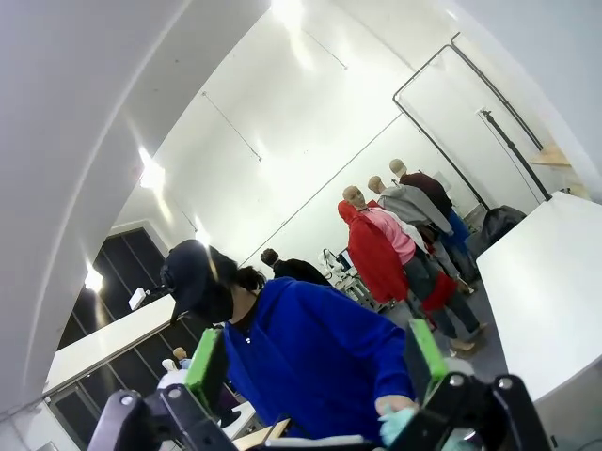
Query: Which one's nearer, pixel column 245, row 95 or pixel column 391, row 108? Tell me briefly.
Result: Pixel column 391, row 108, I think.
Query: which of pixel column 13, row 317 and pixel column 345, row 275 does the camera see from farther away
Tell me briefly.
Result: pixel column 345, row 275
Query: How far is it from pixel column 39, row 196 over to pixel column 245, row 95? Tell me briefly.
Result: Approximately 3.49 m.
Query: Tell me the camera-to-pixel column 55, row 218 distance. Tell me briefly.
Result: Around 1.57 m.
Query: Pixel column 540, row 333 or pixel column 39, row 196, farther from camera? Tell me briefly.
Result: It would be pixel column 39, row 196.
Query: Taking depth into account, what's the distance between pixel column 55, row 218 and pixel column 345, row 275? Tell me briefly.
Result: Roughly 3.99 m in a straight line.
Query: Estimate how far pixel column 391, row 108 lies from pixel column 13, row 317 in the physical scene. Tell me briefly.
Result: approx 4.26 m
